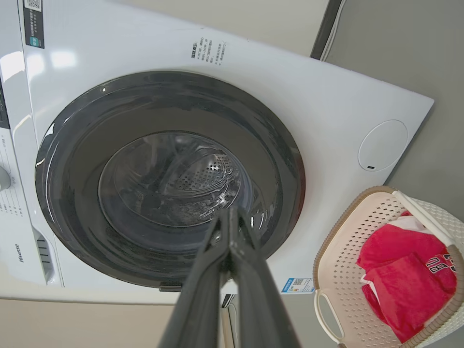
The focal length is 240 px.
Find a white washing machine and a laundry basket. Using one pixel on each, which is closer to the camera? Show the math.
White washing machine: at (149, 121), depth ≈ 39.4 cm
Laundry basket: at (381, 203), depth ≈ 47.8 cm
Comparison: 39.4 < 47.8
Answer: white washing machine
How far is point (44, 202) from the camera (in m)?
0.44
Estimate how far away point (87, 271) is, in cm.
61.9
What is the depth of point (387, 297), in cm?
45.8
